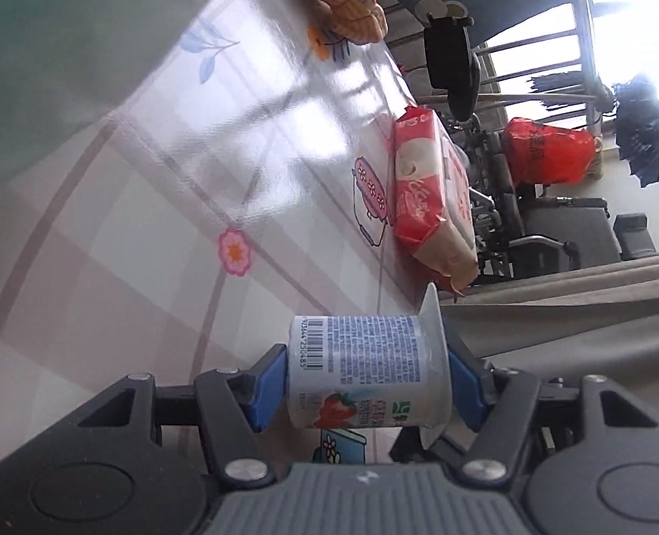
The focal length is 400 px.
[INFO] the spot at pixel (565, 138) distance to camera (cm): 109.5
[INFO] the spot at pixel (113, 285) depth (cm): 11.4
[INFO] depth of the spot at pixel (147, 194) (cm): 13.2
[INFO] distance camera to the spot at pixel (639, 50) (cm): 126.2
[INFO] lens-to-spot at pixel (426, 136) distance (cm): 38.2
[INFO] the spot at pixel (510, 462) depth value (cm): 6.0
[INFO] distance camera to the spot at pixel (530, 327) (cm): 94.8
